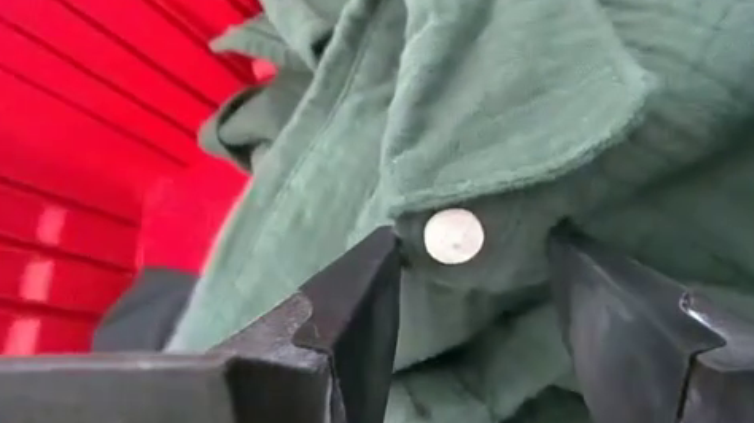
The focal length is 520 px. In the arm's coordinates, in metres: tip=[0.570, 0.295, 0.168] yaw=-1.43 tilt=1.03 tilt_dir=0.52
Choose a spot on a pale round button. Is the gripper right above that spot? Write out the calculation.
Pale round button: at (455, 234)
Where the gripper would land: (473, 252)
Gap right in the picture ≈ 0.005 m (as if seen from straight overhead; perspective puts the point's pixel left of the landing spot)
Gap up in the picture ≈ -0.004 m
Picture right, in the arm's axes = (cos(yaw), sin(yaw)) = (cos(-1.43), sin(-1.43)) = (0.140, -0.990)
Picture up, in the arm's axes = (-sin(yaw), cos(yaw)) = (0.990, 0.140)
Move = gap right × picture right + gap up × picture up = 0.005 × (0.140, -0.990) + (-0.004) × (0.990, 0.140) = (-0.003, -0.006) m
Target = tip + move = (0.570, 0.295) + (-0.003, -0.006) = (0.567, 0.289) m
Distance to move = √((-0.003)² + (-0.006)²) = 0.007 m
Lined up (within 0.02 m)? 0.007 < 0.02, so yes
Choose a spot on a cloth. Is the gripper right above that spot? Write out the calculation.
Cloth: at (670, 99)
Where the gripper would land: (473, 252)
Gap right in the picture ≈ 0.045 m
Gap up in the picture ≈ 0.011 m
Picture right, in the arm's axes = (cos(yaw), sin(yaw)) = (cos(-1.43), sin(-1.43)) = (0.140, -0.990)
Picture up, in the arm's axes = (-sin(yaw), cos(yaw)) = (0.990, 0.140)
Move = gap right × picture right + gap up × picture up = 0.045 × (0.140, -0.990) + 0.011 × (0.990, 0.140) = (0.017, -0.043) m
Target = tip + move = (0.570, 0.295) + (0.017, -0.043) = (0.587, 0.252) m
Distance to move = √(0.017² + (-0.043)²) = 0.046 m
Lined up (within 0.02 m)? 0.046 ≥ 0.02, so no
